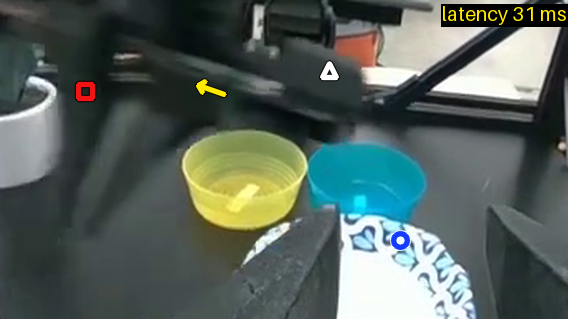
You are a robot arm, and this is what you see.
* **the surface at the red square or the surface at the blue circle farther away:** The surface at the blue circle
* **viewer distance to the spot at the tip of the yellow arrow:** 0.22 m
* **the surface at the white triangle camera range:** 0.22 m
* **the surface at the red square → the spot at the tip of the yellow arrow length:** 0.04 m
